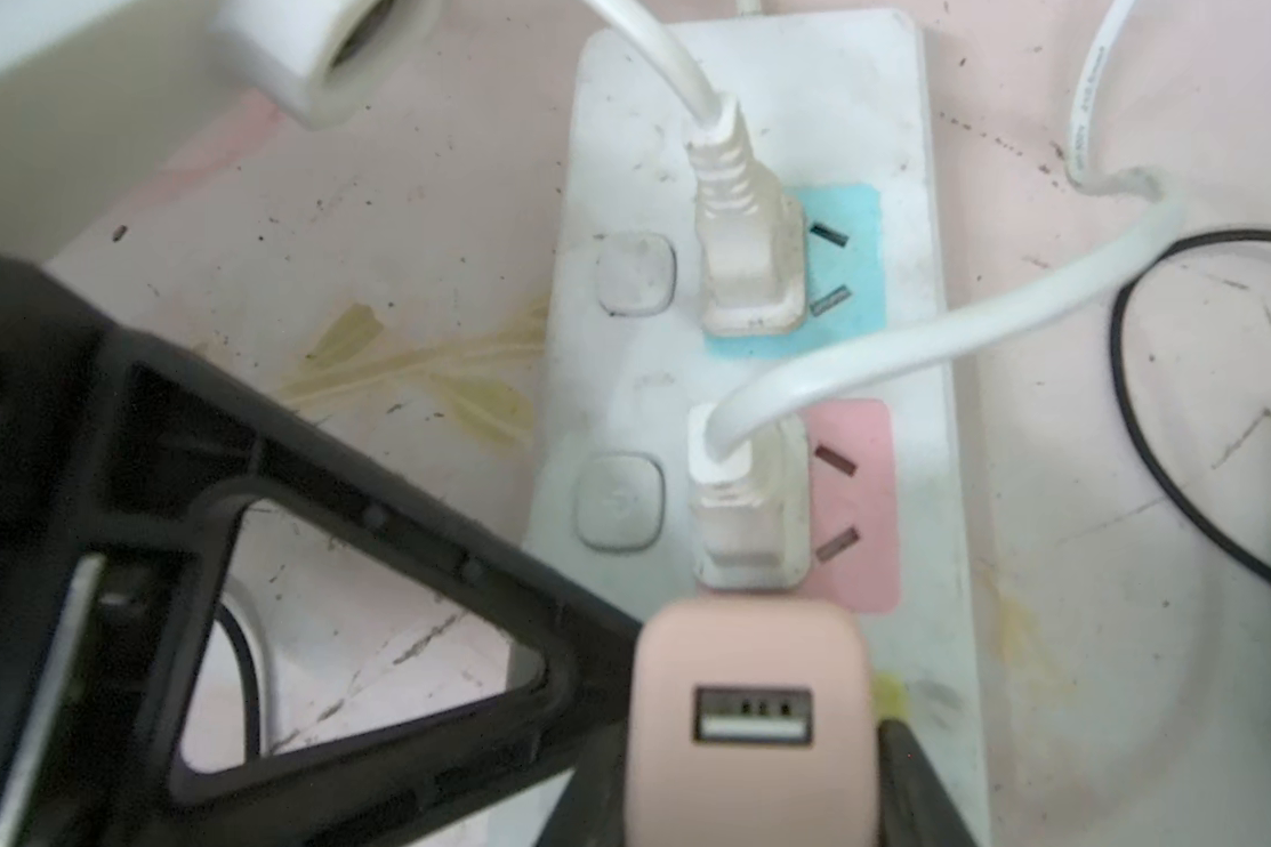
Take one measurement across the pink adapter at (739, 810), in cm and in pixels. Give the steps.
True size ≈ 2.7 cm
Edge pixels: (624, 810), (878, 810)
Size in pixels = 878 - 624 = 254 px
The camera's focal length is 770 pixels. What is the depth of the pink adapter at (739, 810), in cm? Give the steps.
Distance from the camera = focal length * true size / size in pixels = 770 * 2.7 / 254 = 8.2 cm
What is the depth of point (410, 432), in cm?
17.8
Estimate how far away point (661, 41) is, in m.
0.110
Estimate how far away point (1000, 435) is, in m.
0.161
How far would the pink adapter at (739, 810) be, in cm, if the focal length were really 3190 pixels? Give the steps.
Distance from the camera = focal length * true size / size in pixels = 3190 * 2.7 / 254 = 33.9 cm
